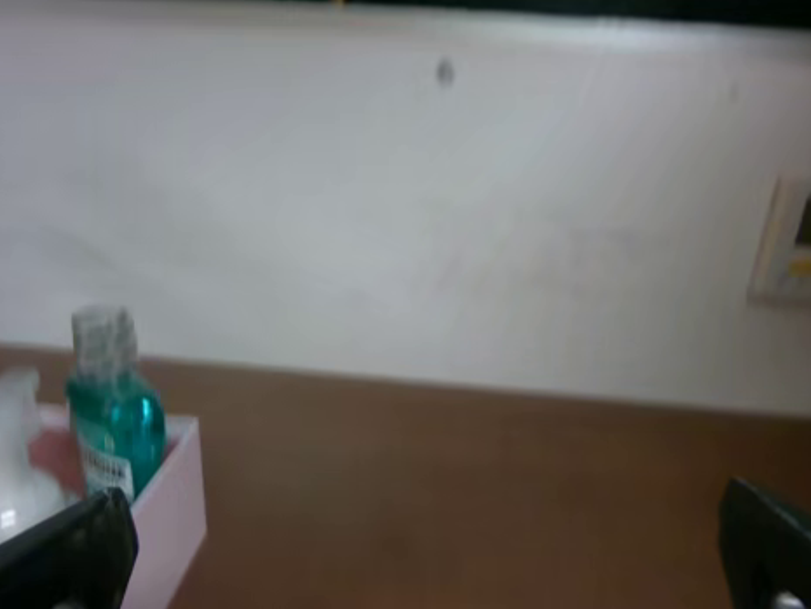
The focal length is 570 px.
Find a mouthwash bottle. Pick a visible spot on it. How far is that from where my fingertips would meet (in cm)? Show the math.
Where the fingertips would meet: at (405, 518), depth ~ 9.5 cm
Mouthwash bottle: at (110, 396), depth ~ 32.8 cm
Ahead = object depth - fingertip depth = 32.8 - 9.5 = 23.3 cm
Right of the fingertips ~ -17.2 cm
Down from the fingertips ~ 1.5 cm
Total distance = sqrt(ahead**2 + right**2 + down**2) = sqrt(23.3**2 + (-17.2)**2 + 1.5**2) = 29.0 cm
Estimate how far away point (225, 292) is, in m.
0.65
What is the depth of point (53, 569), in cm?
7.3
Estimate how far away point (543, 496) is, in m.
0.47
